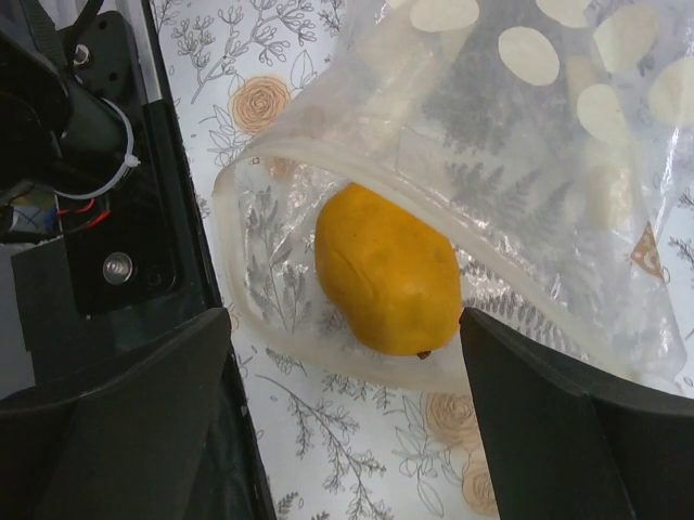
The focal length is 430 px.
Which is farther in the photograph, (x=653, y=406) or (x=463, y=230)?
(x=463, y=230)

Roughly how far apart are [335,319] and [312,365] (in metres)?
0.029

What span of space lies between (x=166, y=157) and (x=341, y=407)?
0.618 ft

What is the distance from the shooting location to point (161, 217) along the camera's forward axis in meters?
0.261

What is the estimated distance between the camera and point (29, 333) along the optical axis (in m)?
0.268

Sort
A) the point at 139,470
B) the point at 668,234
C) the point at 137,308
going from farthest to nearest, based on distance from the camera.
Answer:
the point at 137,308
the point at 668,234
the point at 139,470

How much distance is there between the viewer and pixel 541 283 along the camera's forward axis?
22.9cm

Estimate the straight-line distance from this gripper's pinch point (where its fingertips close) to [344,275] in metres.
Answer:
0.041

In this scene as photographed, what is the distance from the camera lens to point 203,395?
0.122 metres

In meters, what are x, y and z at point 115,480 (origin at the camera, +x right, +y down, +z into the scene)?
(-0.042, 0.040, 0.077)

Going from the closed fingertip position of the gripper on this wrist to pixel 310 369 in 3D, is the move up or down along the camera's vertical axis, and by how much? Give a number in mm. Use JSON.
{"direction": "down", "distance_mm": 40}

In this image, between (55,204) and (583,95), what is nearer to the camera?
(583,95)

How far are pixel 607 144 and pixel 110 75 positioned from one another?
1.022ft

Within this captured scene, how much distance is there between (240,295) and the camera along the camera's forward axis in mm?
251

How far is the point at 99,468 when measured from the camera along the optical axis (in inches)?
2.84

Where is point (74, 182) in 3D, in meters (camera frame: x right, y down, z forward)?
(-0.155, -0.047, 0.240)

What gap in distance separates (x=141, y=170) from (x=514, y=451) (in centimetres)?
25.9

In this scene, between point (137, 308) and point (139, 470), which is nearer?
point (139, 470)

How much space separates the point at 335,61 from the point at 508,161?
0.399 feet

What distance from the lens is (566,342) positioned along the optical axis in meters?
0.223

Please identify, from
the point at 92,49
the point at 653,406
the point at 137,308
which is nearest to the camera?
the point at 653,406

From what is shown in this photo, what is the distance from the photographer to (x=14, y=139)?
0.598ft

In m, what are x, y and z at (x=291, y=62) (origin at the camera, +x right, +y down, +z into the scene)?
(-0.035, -0.128, 0.267)

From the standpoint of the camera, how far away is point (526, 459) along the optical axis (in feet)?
0.308

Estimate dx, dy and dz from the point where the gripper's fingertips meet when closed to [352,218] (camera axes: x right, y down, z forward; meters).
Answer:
(0.004, -0.040, 0.042)

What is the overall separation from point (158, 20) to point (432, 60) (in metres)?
0.186

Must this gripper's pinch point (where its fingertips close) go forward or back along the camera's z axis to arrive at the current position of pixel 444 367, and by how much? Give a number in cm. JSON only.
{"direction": "forward", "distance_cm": 8.1}
